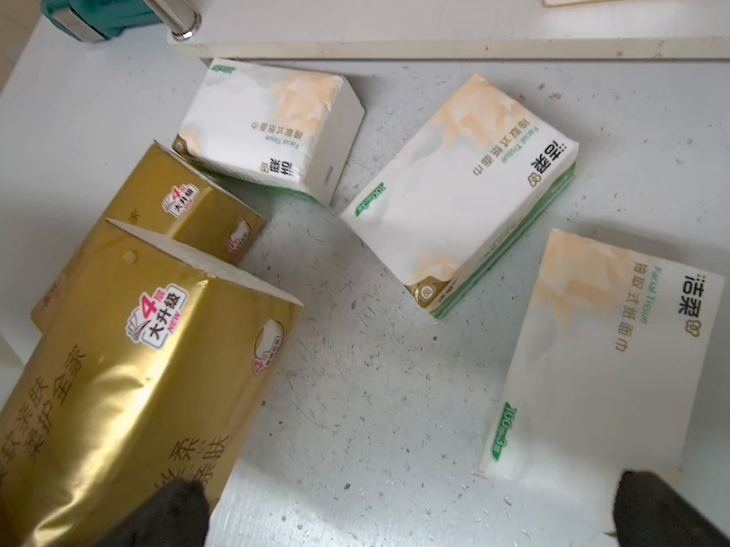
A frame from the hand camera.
Are the gripper fingertips closer than 2 inches to the gold tissue pack near column 129, row 410? no
Are the gripper fingertips closer than 8 inches to the white tissue box near column 270, row 123? no
